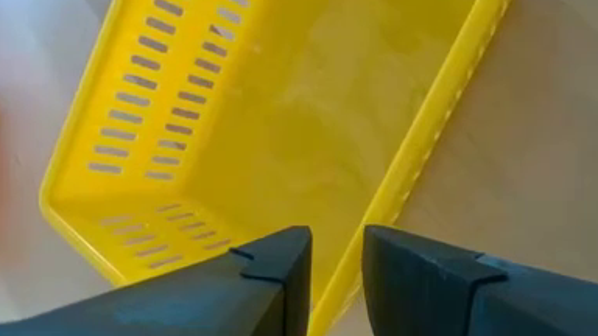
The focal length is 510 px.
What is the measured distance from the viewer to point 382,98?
0.586 ft

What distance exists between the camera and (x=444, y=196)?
167 mm

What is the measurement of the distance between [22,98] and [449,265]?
0.944ft

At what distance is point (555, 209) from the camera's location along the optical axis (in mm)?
151

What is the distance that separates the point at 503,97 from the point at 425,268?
0.10m

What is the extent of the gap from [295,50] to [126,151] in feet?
0.25

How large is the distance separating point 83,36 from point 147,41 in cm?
10.5

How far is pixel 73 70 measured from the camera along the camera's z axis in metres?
0.27

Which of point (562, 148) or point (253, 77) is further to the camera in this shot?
point (253, 77)

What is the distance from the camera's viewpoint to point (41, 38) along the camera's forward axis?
28.5cm

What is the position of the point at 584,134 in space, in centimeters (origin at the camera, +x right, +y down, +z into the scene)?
(8.4, -1.0, 14.9)

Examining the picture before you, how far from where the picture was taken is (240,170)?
20.7 cm

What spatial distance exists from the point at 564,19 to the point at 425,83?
0.04m

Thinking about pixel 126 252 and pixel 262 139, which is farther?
pixel 262 139

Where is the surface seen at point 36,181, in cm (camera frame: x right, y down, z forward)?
(-14.6, 0.7, 27.7)

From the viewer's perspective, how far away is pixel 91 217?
182mm

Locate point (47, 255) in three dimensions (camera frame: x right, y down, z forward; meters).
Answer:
(-0.135, 0.047, 0.267)

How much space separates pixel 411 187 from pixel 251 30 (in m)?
0.10

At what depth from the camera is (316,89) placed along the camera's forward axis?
192 millimetres

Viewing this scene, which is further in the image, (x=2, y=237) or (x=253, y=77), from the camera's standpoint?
(x=2, y=237)

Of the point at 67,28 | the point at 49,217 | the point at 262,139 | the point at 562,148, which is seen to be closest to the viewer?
the point at 562,148

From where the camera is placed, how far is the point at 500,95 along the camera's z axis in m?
0.16

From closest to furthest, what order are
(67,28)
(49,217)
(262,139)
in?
(49,217)
(262,139)
(67,28)
